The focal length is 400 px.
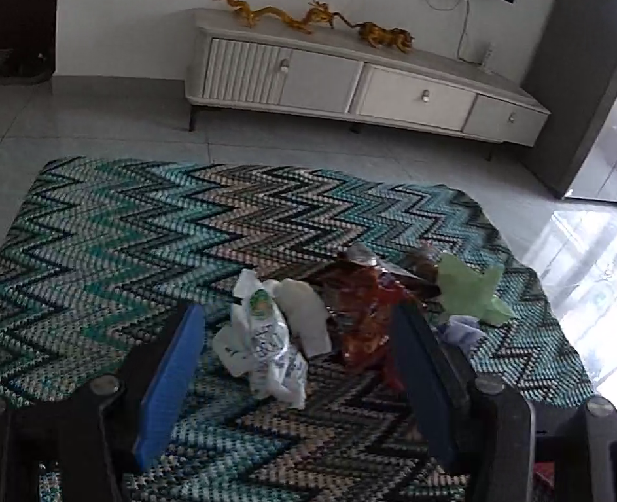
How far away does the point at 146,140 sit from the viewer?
1288 mm

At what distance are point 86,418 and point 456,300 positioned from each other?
14.09 inches

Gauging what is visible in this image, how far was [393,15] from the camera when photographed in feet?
5.039

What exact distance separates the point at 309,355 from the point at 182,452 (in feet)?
0.406

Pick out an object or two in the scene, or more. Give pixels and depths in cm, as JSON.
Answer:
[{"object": "crumpled white bag", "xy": [267, 343], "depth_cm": 26.4}, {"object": "low white cabinet", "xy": [355, 88], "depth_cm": 146.9}, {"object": "red snack wrapper", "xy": [365, 317], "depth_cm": 31.4}]

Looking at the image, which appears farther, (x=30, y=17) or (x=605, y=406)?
(x=30, y=17)

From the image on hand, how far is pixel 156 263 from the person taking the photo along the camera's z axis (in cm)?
33.9

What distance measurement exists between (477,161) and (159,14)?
5.409 feet

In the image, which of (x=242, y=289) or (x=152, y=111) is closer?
(x=242, y=289)

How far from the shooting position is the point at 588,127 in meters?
1.619

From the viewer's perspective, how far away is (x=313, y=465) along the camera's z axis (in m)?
0.250

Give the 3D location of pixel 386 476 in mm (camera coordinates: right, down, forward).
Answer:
(56, 164, 254)

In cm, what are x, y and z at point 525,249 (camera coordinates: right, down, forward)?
(85.9, 1.7, 142.9)

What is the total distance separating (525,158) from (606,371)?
141.4 cm

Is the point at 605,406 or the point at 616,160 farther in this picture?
the point at 616,160

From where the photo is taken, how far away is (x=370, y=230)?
453mm

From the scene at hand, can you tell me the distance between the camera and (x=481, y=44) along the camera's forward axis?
175.5cm

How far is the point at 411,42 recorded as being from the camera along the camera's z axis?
1529 millimetres
